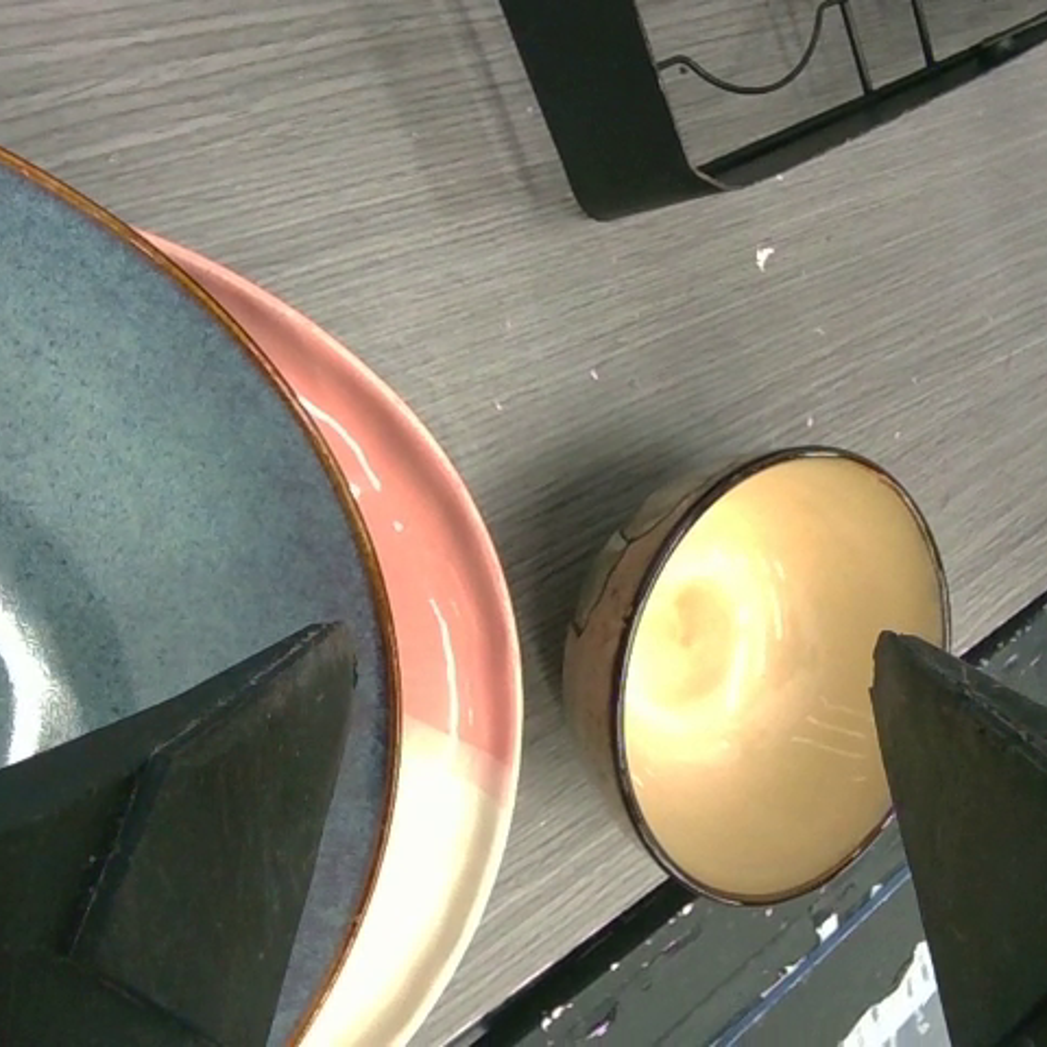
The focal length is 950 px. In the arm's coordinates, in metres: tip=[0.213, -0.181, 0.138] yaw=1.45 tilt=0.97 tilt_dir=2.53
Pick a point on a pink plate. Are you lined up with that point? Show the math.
Pink plate: pixel (450, 598)
Spot straight below the gripper: (425, 593)
Error right in the image ≈ 0.005 m
Error up in the image ≈ -0.001 m
Image right, in the arm's axes = (cos(yaw), sin(yaw)) = (cos(1.45), sin(1.45)) = (0.121, 0.993)
Image up, in the arm's axes = (-sin(yaw), cos(yaw)) = (-0.993, 0.121)
Move = error right × image right + error up × image up = 0.005 × (0.121, 0.993) + (-0.001) × (-0.993, 0.121) = (0.002, 0.005) m
Goal = tip + move = (0.213, -0.181) + (0.002, 0.005) = (0.215, -0.176) m
Distance to move = √(0.002² + 0.005²) = 0.005 m
Lined up (within 0.02 m)? 0.005 < 0.02, so yes
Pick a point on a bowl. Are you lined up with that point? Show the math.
Bowl: pixel (771, 561)
Spot straight below the gripper: (425, 593)
Error right in the image ≈ 0.129 m
Error up in the image ≈ -0.002 m
Image right, in the arm's axes = (cos(yaw), sin(yaw)) = (cos(1.45), sin(1.45)) = (0.121, 0.993)
Image up, in the arm's axes = (-sin(yaw), cos(yaw)) = (-0.993, 0.121)
Move = error right × image right + error up × image up = 0.129 × (0.121, 0.993) + (-0.002) × (-0.993, 0.121) = (0.018, 0.128) m
Goal = tip + move = (0.213, -0.181) + (0.018, 0.128) = (0.231, -0.053) m
Distance to move = √(0.018² + 0.128²) = 0.129 m
Lined up (within 0.02 m)? 0.129 ≥ 0.02, so no
